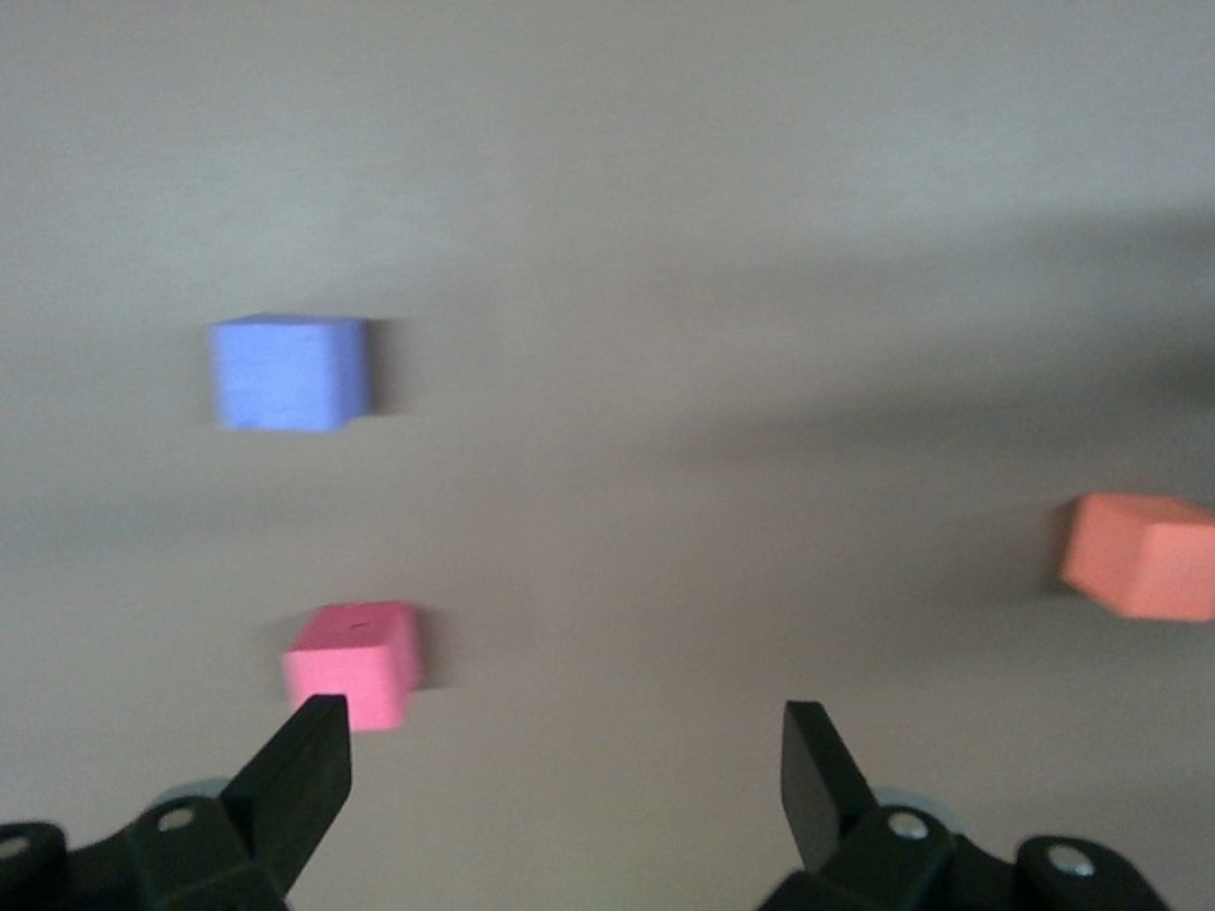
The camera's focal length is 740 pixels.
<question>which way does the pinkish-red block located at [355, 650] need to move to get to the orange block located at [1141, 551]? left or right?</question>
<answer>right</answer>
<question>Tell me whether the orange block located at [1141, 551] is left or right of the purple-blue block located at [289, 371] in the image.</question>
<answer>right</answer>
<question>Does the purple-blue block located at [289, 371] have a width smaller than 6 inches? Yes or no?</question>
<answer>yes</answer>
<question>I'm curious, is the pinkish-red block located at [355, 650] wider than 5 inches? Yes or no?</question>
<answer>no</answer>
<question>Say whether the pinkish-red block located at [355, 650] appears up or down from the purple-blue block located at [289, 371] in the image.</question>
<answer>down</answer>
